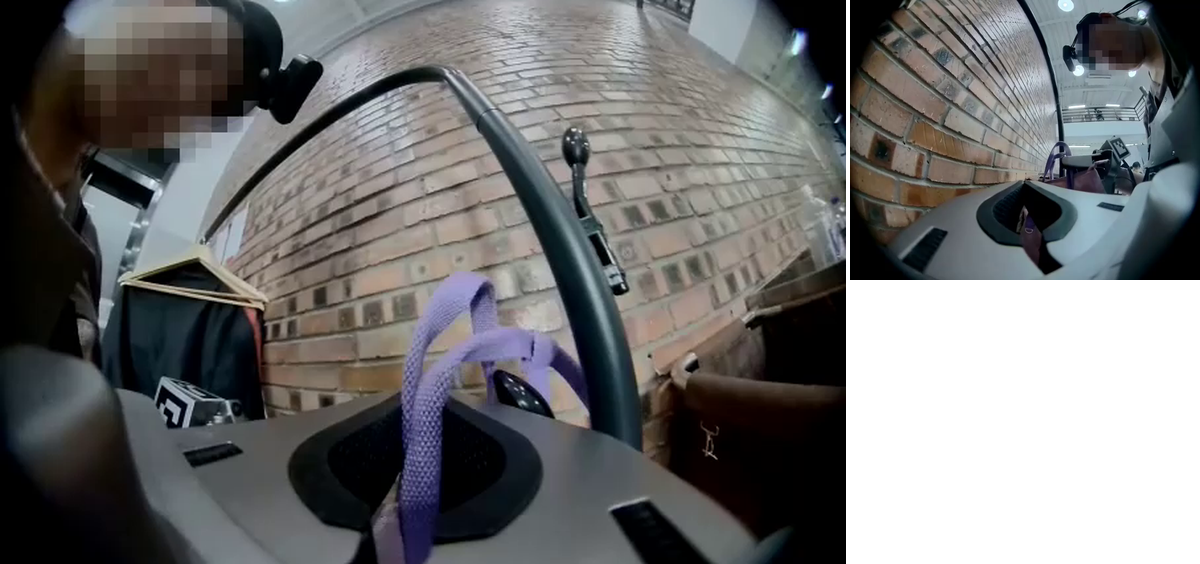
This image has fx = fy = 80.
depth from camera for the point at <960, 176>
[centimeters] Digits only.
17
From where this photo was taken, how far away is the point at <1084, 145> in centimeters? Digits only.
421
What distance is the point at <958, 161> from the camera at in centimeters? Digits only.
17
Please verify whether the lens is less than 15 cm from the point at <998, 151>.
no
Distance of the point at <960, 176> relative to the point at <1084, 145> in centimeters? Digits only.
541
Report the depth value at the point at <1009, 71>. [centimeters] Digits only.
36
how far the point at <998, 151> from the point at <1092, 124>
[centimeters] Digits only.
442
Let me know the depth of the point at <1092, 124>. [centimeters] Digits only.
320
